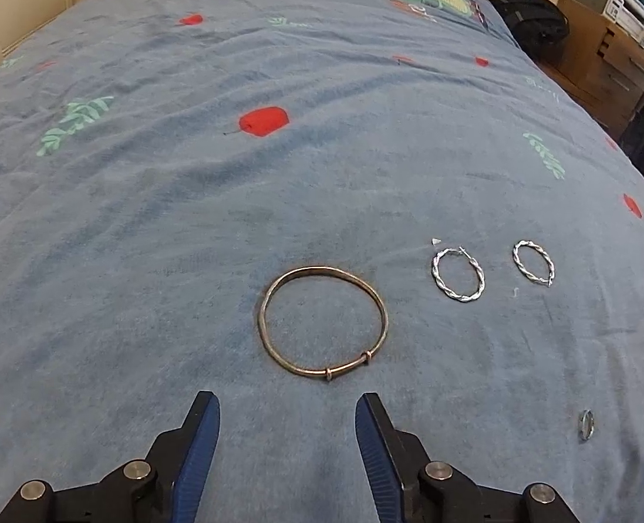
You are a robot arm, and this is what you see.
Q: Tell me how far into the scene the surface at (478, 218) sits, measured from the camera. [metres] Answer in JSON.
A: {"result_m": 0.263}
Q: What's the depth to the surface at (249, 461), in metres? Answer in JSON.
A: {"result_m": 0.140}
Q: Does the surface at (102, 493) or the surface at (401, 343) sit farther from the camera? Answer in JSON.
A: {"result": "surface at (401, 343)"}
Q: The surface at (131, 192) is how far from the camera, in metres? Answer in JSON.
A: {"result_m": 0.219}
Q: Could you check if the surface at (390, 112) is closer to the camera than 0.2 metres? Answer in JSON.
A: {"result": false}
